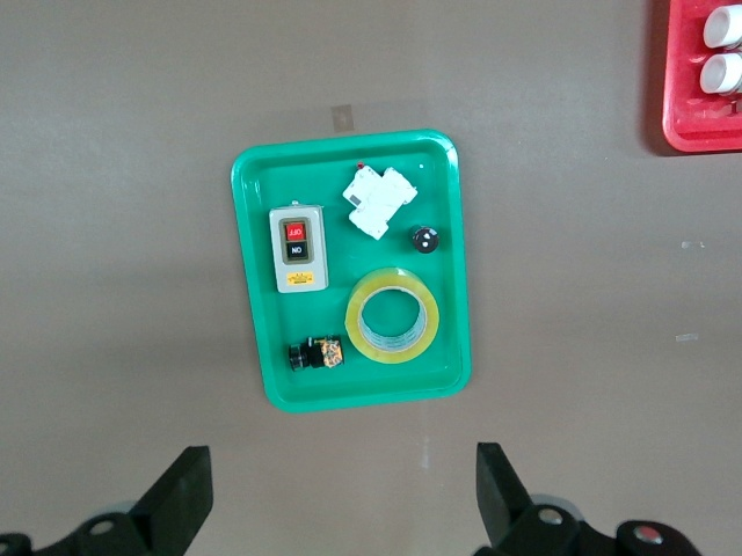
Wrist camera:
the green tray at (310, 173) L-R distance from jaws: 7 cm left.
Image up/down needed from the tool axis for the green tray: Up.
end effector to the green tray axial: 39 cm.
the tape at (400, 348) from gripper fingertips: 39 cm.
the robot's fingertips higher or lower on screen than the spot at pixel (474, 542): Higher.
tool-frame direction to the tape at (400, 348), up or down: Down.
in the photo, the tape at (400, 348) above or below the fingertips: Above.
